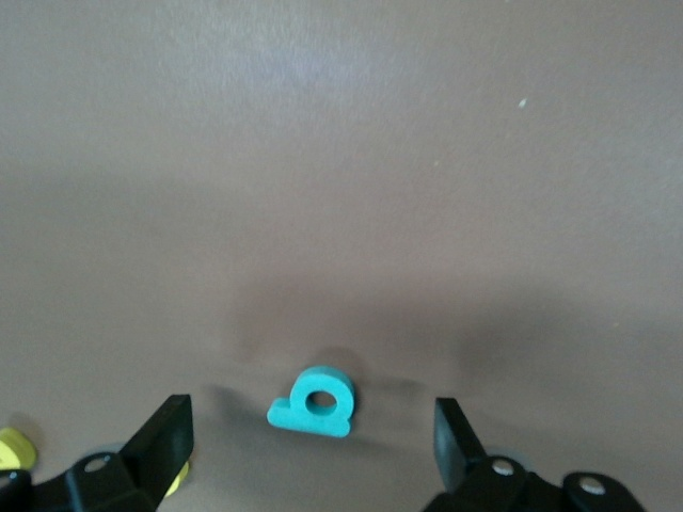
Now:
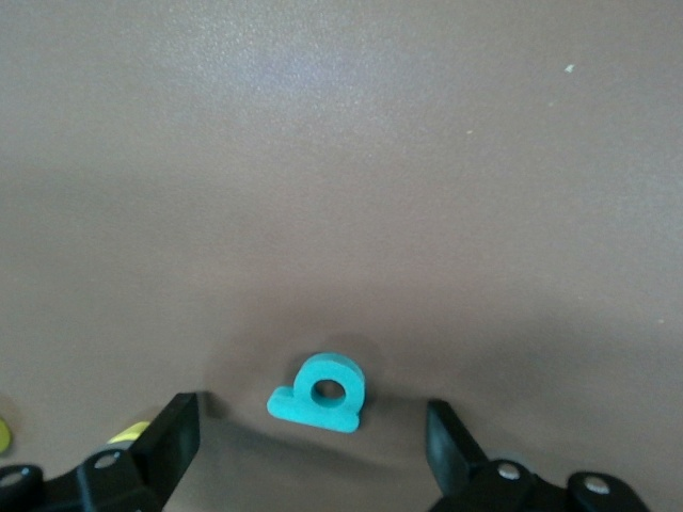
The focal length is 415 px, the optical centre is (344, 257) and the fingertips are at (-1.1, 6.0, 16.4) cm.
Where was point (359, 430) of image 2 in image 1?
[351, 433]
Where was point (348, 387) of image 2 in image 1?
[339, 397]
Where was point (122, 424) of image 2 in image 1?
[131, 431]
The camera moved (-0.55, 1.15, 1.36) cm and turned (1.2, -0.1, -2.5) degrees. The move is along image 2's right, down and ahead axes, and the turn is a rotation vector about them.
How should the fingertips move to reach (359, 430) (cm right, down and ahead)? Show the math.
Same point in image 1: (351, 433)
Lens distortion: small
With the camera's turn undone = (351, 433) rotated by (-1.2, 0.1, 2.5) degrees = (344, 444)
Shift in x = 344 - 359 = -15 px
Pixels from centre = 344 - 344 = 0 px
Depth = (focal length * move right - pixels from centre * move ahead) / shift = (415 * (-0.55) - 0 * 1.36) / (-15) = (-228.25 - 0) / (-15) = -228.25 / (-15) = 15.2 cm
Right of the camera = (x - centre x) * depth / focal length = (359 - 344) * 15.2 / 415 = 0.5 cm
Down from the camera = (y - centre y) * depth / focal length = (430 - 257) * 15.2 / 415 = 6.3 cm
From the fingertips = (right, down, depth) - fingertips = (0.5, 6.3, 15.2) - (-1.1, 6.0, 16.4) = (1.6, 0.3, -1.2) cm
If I closed now, would that point be between the fingertips? yes
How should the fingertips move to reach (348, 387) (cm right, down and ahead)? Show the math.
Same point in image 1: (339, 397)
Lens distortion: small
With the camera's turn undone = (339, 397) rotated by (-1.2, 0.1, 2.5) degrees = (333, 406)
Shift in y = 406 - 387 = 19 px
Pixels from centre = 406 - 257 = 149 px
Depth = (focal length * move down - pixels from centre * move ahead) / shift = (415 * 1.15 - 149 * 1.36) / 19 = (477.25 - 202.64) / 19 = 274.61 / 19 = 14.5 cm
Right of the camera = (x - centre x) * depth / focal length = (348 - 344) * 14.5 / 415 = 0.1 cm
Down from the camera = (y - centre y) * depth / focal length = (387 - 257) * 14.5 / 415 = 4.5 cm
From the fingertips = (right, down, depth) - fingertips = (0.1, 4.5, 14.5) - (-1.1, 6.0, 16.4) = (1.2, -1.5, -1.9) cm
If I closed now, would that point be between the fingertips? maybe
